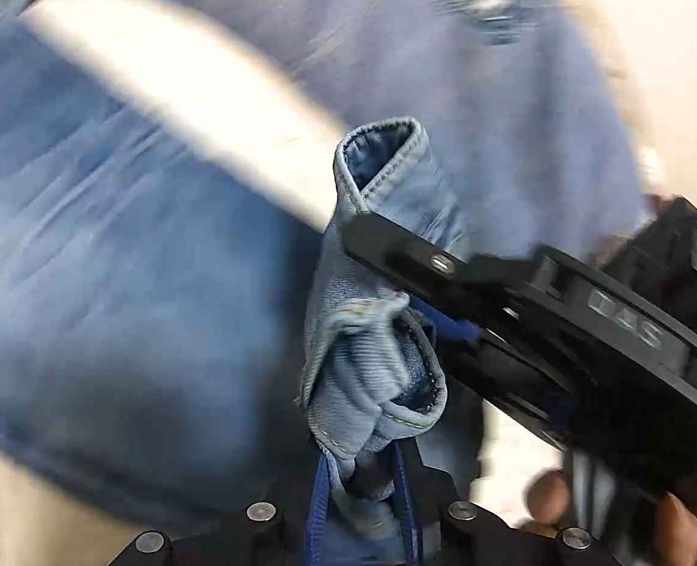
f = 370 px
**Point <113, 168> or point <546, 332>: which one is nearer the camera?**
point <546, 332>

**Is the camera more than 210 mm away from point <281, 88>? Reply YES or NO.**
YES

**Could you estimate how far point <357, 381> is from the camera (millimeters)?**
about 102 mm

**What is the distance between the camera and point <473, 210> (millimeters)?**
about 513 mm

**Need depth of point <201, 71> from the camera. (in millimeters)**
about 288 mm

